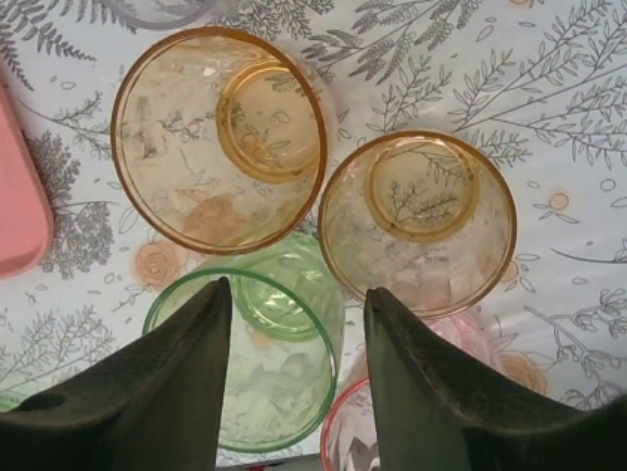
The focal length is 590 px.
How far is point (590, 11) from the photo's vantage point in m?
0.253

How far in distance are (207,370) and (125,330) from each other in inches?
10.36

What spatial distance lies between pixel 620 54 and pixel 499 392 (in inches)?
9.07

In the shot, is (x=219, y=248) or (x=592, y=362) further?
(x=592, y=362)

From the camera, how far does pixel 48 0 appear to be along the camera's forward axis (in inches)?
11.88

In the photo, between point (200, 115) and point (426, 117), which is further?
point (200, 115)

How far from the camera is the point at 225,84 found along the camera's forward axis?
29.3 centimetres

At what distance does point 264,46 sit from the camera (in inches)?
7.82

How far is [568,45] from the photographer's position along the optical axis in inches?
10.21

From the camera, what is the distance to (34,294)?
0.360 metres

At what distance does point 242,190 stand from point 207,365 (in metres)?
0.207

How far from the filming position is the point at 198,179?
316 millimetres

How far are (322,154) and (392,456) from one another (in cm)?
12.3

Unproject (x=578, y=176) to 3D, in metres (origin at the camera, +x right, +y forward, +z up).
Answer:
(0.124, 0.275, 0.028)

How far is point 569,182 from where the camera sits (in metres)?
0.277

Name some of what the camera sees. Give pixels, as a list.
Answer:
- pink glass (353,456)

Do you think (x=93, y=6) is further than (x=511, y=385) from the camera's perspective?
Yes

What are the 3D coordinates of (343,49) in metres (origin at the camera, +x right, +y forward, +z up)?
(0.014, 0.280, 0.089)
